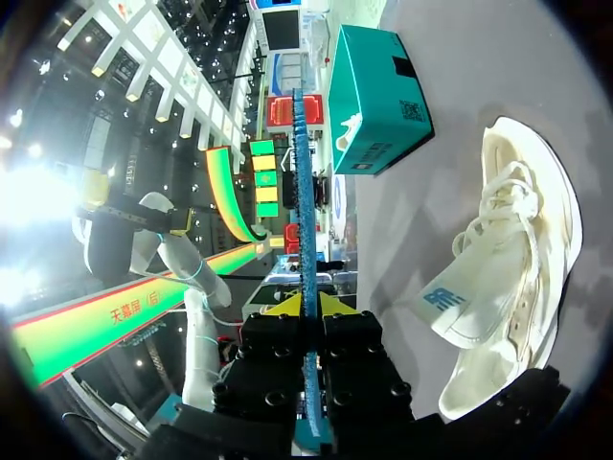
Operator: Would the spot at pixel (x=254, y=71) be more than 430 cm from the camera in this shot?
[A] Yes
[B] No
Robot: A
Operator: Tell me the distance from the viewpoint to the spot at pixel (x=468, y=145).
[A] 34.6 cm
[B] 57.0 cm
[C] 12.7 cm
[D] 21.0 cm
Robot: D
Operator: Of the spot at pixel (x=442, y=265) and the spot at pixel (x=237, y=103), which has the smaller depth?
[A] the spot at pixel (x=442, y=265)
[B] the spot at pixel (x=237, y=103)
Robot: A
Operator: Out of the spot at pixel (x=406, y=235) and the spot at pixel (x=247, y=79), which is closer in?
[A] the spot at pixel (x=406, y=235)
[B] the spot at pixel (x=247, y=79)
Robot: A
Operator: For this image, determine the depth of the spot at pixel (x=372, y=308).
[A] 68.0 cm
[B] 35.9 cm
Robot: A
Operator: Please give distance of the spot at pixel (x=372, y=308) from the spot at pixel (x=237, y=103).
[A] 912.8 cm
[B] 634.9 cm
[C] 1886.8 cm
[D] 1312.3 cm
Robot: A
